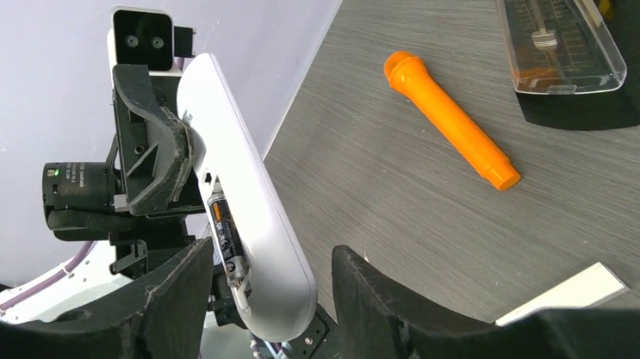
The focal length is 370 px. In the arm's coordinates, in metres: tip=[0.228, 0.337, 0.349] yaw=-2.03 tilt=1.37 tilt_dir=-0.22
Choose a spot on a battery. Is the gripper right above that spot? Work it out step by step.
Battery: at (226, 232)
Where the gripper would land: (270, 249)
Offset right in the picture ≈ -0.008 m
Offset up in the picture ≈ 0.006 m
Picture right, in the arm's axes = (cos(yaw), sin(yaw)) = (cos(-2.03), sin(-2.03)) = (-0.443, -0.896)
Picture up, in the arm's axes = (-sin(yaw), cos(yaw)) = (0.896, -0.443)
Move = offset right × picture right + offset up × picture up = -0.008 × (-0.443, -0.896) + 0.006 × (0.896, -0.443) = (0.009, 0.005) m
New position = tip + move = (0.228, 0.337) + (0.009, 0.005) = (0.237, 0.342) m
Distance to move = √(0.009² + 0.005²) = 0.010 m
Lined up (within 0.02 m)? 0.010 < 0.02, so yes
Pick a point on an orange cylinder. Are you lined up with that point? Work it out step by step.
Orange cylinder: at (412, 82)
Where the gripper would land: (270, 249)
Offset right in the picture ≈ -0.061 m (measured parallel to the ground, though from here the point appears right of the landing spot)
Offset up in the picture ≈ 0.281 m
Picture right, in the arm's axes = (cos(yaw), sin(yaw)) = (cos(-2.03), sin(-2.03)) = (-0.443, -0.896)
Picture up, in the arm's axes = (-sin(yaw), cos(yaw)) = (0.896, -0.443)
Move = offset right × picture right + offset up × picture up = -0.061 × (-0.443, -0.896) + 0.281 × (0.896, -0.443) = (0.279, -0.070) m
New position = tip + move = (0.228, 0.337) + (0.279, -0.070) = (0.507, 0.267) m
Distance to move = √(0.279² + (-0.070)²) = 0.288 m
Lined up (within 0.02 m)? 0.288 ≥ 0.02, so no
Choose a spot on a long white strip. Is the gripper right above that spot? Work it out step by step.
Long white strip: at (594, 286)
Where the gripper would land: (270, 249)
Offset right in the picture ≈ 0.053 m
Offset up in the picture ≈ 0.014 m (measured parallel to the ground, though from here the point appears below the landing spot)
Picture right, in the arm's axes = (cos(yaw), sin(yaw)) = (cos(-2.03), sin(-2.03)) = (-0.443, -0.896)
Picture up, in the arm's axes = (-sin(yaw), cos(yaw)) = (0.896, -0.443)
Move = offset right × picture right + offset up × picture up = 0.053 × (-0.443, -0.896) + 0.014 × (0.896, -0.443) = (-0.011, -0.054) m
New position = tip + move = (0.228, 0.337) + (-0.011, -0.054) = (0.217, 0.283) m
Distance to move = √((-0.011)² + (-0.054)²) = 0.055 m
Lined up (within 0.02 m)? 0.055 ≥ 0.02, so no
